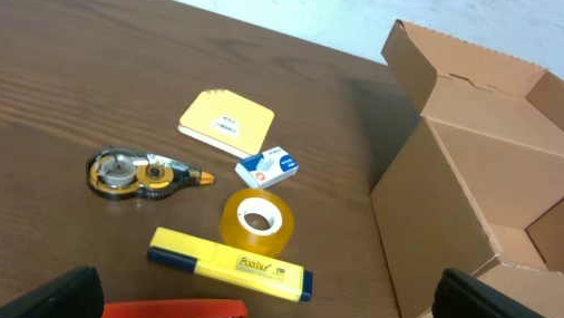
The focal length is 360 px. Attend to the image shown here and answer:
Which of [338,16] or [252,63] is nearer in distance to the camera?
[252,63]

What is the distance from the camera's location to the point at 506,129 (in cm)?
34.0

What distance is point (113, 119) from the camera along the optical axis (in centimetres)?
32.7

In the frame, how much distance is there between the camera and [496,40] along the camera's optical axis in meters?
0.609

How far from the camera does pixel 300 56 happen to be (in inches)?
21.73

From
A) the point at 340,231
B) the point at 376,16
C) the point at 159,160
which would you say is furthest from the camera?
the point at 376,16

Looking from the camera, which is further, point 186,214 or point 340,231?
point 340,231

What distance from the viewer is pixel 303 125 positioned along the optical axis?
419 mm

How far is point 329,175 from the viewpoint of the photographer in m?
0.369

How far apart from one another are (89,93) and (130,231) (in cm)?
16.7

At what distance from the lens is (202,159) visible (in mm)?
328

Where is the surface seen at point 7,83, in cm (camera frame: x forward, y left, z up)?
(31.7, 25.2, 6.9)

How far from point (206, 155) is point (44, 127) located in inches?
5.44

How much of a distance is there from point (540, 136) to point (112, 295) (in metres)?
0.392

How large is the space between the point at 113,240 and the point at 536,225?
41.1 cm

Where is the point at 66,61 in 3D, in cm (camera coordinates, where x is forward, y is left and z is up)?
(36.5, 22.5, 10.1)

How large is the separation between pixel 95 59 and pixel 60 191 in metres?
0.188

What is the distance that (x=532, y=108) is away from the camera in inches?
16.32

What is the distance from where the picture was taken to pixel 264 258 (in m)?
0.257

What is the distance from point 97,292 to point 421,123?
0.901 ft

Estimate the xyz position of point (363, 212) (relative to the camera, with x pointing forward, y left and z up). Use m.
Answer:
(0.345, -0.077, -0.050)

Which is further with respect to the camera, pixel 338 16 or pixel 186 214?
pixel 338 16

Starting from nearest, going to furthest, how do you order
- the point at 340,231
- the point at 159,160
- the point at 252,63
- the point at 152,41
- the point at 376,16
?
the point at 159,160, the point at 340,231, the point at 152,41, the point at 252,63, the point at 376,16
